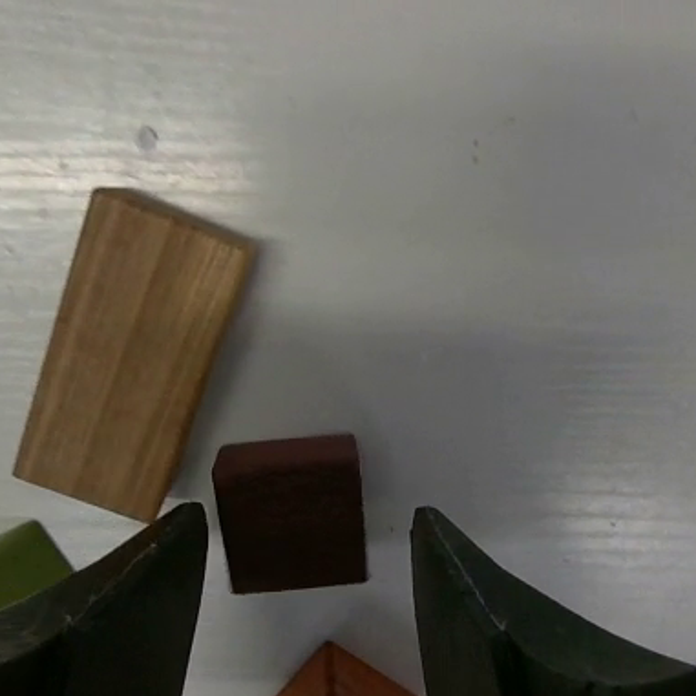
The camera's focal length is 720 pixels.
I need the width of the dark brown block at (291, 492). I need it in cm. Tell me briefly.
The dark brown block at (291, 492) is roughly 2.8 cm across.
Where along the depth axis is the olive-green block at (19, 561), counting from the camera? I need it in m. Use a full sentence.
The camera is separated from the olive-green block at (19, 561) by 0.158 m.
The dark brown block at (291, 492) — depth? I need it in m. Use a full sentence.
The dark brown block at (291, 492) is at a depth of 0.137 m.
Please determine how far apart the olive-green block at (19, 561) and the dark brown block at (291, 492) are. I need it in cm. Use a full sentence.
The distance separating the olive-green block at (19, 561) and the dark brown block at (291, 492) is roughly 6.7 cm.
